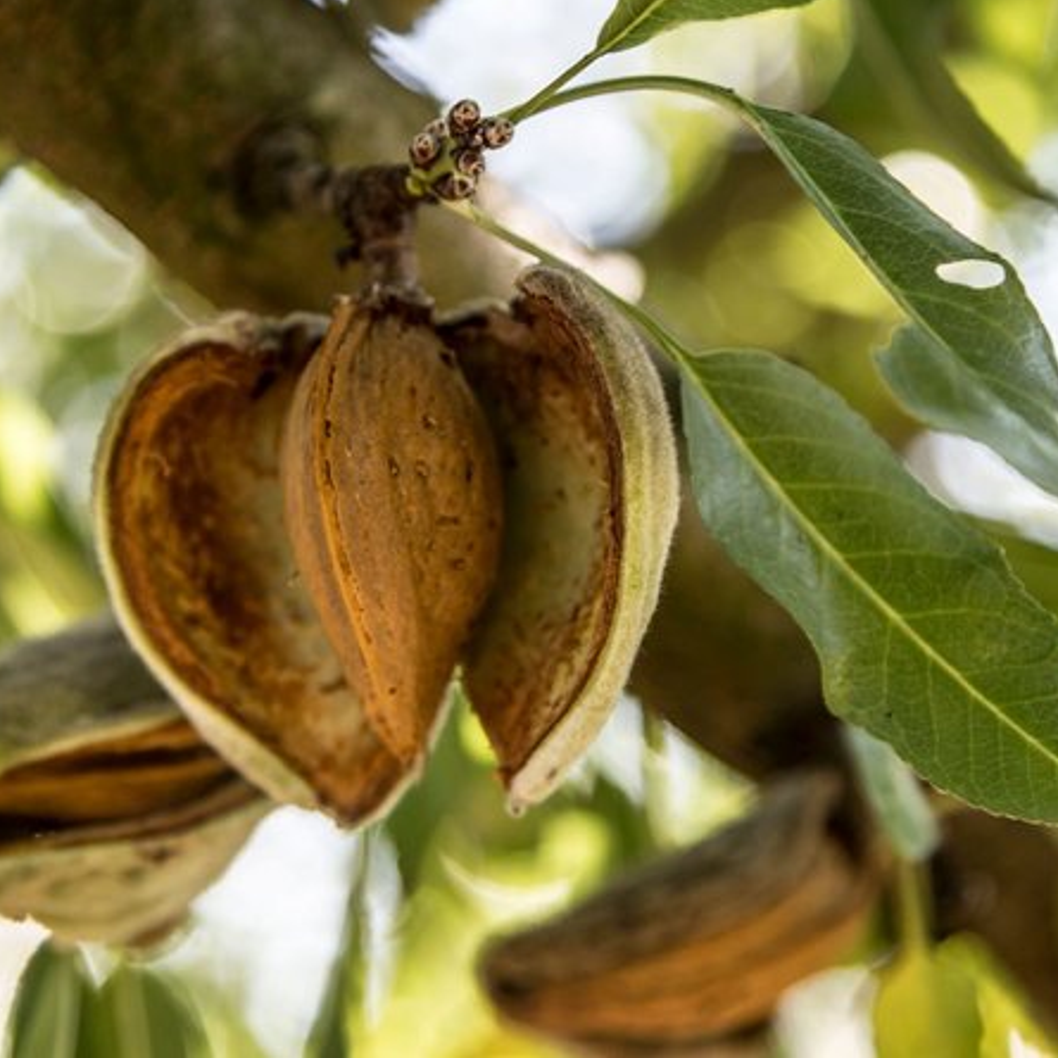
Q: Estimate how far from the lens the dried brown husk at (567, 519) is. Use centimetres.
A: 23.7 cm.
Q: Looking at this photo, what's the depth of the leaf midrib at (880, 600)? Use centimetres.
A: 23.5 cm.
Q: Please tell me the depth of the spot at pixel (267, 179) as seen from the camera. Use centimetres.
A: 26.9 cm.
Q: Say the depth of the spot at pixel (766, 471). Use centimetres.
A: 24.0 cm.
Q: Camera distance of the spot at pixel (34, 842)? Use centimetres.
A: 26.0 cm.
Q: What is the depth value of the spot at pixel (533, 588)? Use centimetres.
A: 23.9 cm.
